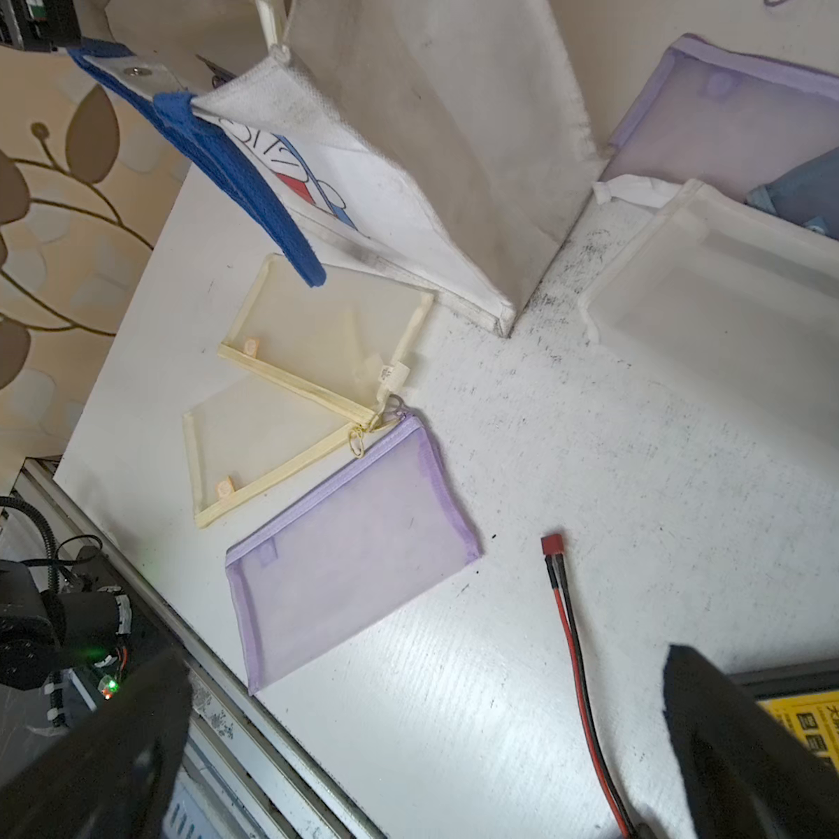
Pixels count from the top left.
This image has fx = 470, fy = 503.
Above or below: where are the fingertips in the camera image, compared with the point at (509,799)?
Above
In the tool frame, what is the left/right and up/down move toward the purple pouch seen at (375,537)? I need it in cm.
Left: 3.5 cm; down: 16.1 cm
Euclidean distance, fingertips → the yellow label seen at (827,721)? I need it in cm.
~24.0 cm
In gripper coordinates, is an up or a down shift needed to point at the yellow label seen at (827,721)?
Down
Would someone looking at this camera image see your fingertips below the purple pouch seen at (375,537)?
Yes
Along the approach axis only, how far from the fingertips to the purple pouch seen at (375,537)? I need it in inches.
~9.0 in
